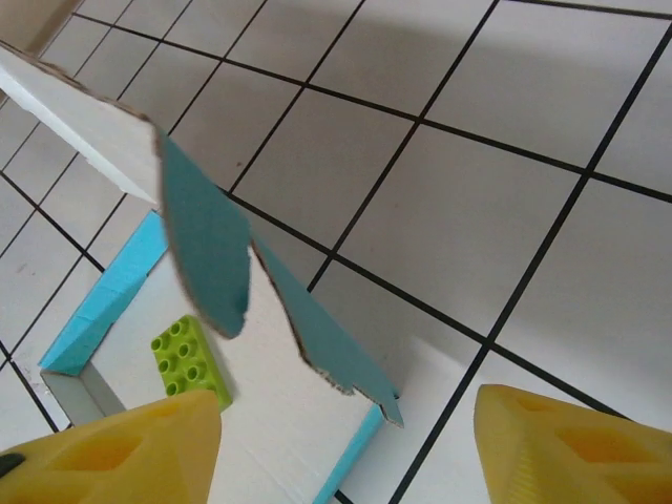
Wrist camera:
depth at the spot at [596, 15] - 9.3 in
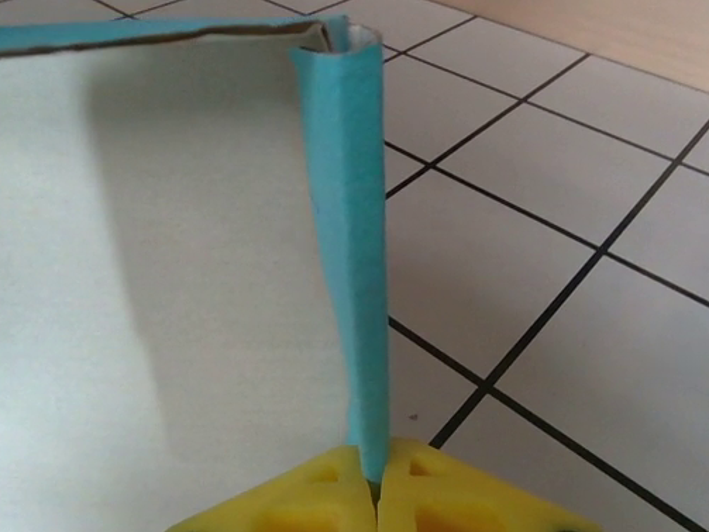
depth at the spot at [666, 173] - 11.9 in
